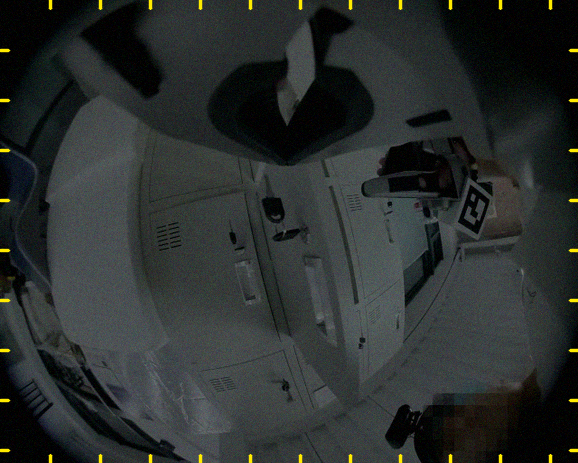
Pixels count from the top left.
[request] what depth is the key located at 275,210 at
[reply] about 0.134 meters
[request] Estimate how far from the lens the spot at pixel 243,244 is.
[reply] about 0.312 meters
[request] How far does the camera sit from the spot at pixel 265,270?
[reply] about 0.340 meters
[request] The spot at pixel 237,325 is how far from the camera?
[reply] about 0.287 meters
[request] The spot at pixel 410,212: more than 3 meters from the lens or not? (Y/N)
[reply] N
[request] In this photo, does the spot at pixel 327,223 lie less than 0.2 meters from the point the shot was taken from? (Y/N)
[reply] Y
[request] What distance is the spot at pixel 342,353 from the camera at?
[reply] about 0.126 meters
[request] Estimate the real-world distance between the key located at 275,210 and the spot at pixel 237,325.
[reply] about 0.312 meters
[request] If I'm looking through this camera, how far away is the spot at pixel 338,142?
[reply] about 0.066 meters
